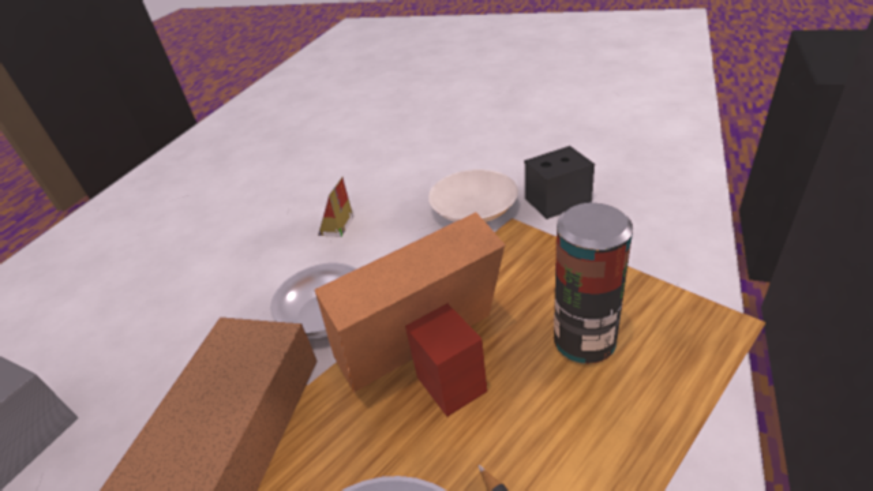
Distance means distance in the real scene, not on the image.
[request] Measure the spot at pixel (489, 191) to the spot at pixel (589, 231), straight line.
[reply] Around 290 millimeters
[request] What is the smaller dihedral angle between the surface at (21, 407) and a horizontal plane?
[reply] Around 90°
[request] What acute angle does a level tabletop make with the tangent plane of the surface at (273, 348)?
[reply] Around 0°
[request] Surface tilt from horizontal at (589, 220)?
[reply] Around 0°
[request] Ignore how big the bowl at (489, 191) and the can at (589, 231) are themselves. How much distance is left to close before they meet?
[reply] Around 153 millimeters
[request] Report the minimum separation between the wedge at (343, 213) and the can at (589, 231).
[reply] Around 282 millimeters
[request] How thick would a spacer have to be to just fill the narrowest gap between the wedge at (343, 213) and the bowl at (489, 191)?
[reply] Around 98 millimeters
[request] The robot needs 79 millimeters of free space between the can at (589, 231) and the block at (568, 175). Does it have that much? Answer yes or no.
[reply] Yes
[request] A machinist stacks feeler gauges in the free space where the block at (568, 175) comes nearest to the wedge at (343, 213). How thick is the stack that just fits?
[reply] Around 212 millimeters
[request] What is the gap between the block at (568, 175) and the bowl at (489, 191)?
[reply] Around 11 millimeters
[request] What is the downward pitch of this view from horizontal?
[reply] Around 39°
